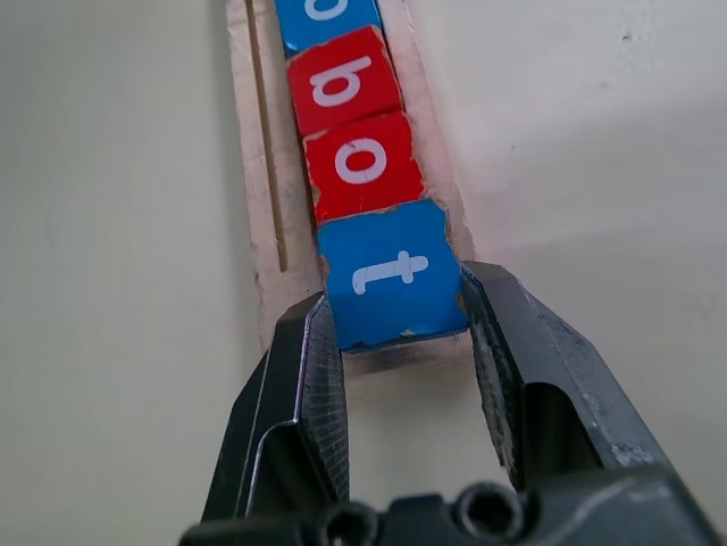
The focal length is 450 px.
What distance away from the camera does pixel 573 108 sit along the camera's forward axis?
0.430ft

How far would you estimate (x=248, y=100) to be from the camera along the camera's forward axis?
0.14m

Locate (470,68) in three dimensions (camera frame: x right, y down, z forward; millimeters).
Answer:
(35, -63, 137)

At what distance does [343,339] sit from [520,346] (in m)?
0.04

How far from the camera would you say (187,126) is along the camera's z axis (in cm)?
14.1

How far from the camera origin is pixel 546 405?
0.06 metres

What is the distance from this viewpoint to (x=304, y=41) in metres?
0.14

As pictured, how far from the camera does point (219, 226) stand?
0.421 feet

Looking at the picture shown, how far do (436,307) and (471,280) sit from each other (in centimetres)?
1.0

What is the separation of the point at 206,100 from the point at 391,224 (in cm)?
8.3

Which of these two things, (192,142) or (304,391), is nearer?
(304,391)

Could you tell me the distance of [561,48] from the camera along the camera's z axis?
139 millimetres

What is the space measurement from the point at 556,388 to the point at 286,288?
75mm

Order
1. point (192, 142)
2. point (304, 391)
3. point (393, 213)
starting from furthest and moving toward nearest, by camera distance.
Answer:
point (192, 142), point (393, 213), point (304, 391)

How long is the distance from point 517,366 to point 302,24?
123mm

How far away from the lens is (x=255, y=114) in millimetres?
135

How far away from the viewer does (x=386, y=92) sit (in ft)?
0.41

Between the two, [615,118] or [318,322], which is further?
[615,118]

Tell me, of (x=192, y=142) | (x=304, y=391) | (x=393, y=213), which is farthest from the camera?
(x=192, y=142)

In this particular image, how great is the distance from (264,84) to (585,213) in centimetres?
10.1

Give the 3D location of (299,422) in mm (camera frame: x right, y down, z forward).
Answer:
(-8, 21, 63)

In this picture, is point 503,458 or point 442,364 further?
point 442,364

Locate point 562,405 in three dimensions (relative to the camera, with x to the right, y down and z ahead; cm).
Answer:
(2.7, 1.8, 5.9)
